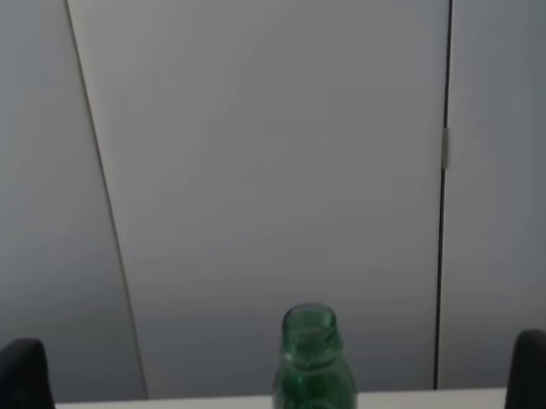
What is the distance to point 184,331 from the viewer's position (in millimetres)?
779

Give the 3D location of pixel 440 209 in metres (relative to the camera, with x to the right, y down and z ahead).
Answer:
(0.192, 0.006, 0.682)

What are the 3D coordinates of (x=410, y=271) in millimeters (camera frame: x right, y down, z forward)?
(167, 81, 719)

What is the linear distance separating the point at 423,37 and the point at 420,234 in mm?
228

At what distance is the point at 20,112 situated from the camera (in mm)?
644

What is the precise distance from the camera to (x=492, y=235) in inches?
27.09

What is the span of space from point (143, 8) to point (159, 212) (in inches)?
9.20

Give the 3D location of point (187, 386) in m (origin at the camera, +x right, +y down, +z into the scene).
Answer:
(-0.117, 0.248, 0.806)

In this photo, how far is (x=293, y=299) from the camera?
2.434ft

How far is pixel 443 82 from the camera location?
2.019ft

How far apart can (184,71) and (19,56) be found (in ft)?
0.571

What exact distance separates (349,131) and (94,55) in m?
0.284

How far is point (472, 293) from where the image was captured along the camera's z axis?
72.7 cm

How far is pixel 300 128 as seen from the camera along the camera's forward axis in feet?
2.119

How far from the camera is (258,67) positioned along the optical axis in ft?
2.021

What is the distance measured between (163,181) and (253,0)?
227mm

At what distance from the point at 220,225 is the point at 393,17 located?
0.303m

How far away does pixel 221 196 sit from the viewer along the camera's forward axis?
687 mm
